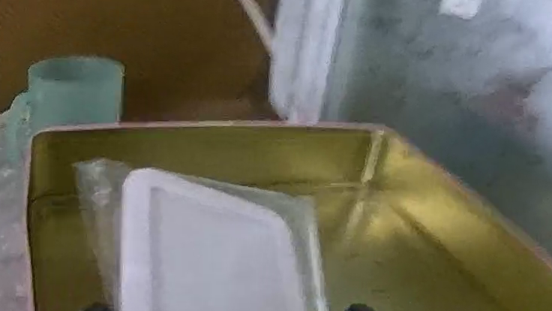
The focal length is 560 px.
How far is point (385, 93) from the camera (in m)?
0.570
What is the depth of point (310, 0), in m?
0.591
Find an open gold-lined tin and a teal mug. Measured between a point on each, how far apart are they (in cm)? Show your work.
Open gold-lined tin: pixel (192, 150), depth ≈ 43.1 cm
Teal mug: pixel (76, 98), depth ≈ 41.2 cm
Difference in the image plane ≈ 9.6 cm
Depth difference = 43.1 − 41.2 = 1.9 cm
Distance = √(difference in the image plane² + depth difference²) = √(9.6² + 1.9²) = 9.8 cm
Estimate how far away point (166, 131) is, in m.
0.414
